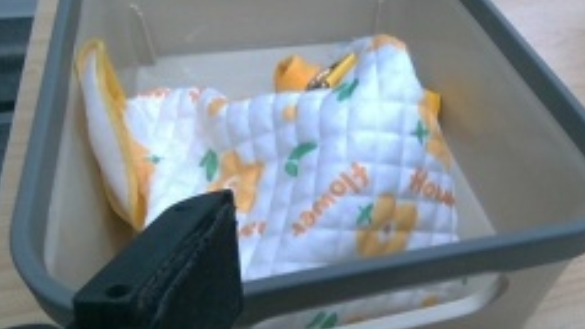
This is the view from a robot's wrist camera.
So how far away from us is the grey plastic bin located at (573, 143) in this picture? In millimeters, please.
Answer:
Looks like 194 mm.
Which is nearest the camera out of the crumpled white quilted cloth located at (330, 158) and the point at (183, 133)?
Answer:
The crumpled white quilted cloth located at (330, 158), it seems.
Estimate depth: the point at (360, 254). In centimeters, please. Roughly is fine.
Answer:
The depth is 18 cm.
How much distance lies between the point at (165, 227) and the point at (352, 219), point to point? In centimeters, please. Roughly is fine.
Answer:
Estimated: 10 cm.
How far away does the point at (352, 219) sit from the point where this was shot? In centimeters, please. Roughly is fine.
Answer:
Somewhere near 18 cm.
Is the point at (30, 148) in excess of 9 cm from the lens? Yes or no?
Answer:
yes
